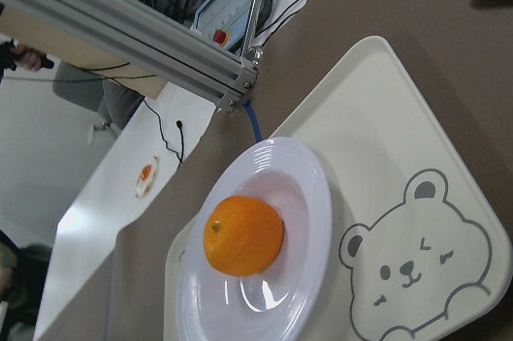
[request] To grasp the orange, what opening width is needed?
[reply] It measures about 0.071 metres.
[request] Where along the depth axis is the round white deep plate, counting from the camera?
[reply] Roughly 0.432 metres.
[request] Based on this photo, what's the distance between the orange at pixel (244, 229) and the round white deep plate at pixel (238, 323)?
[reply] Roughly 0.106 metres.
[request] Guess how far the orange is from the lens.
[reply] I'd say 0.389 metres.
